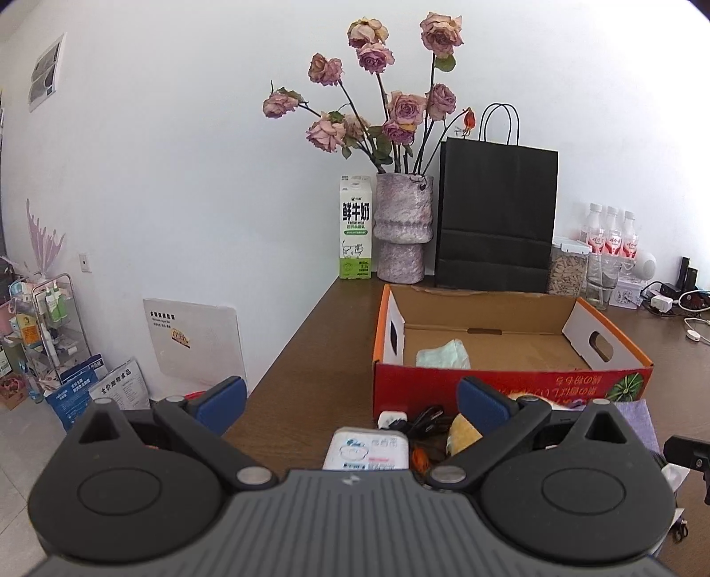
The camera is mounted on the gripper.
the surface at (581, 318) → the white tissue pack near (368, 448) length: 41.7 cm
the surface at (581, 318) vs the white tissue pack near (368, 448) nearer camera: the white tissue pack near (368, 448)
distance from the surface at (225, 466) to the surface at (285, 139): 86.1 cm
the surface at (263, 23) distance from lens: 66.5 cm
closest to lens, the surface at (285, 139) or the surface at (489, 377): the surface at (489, 377)
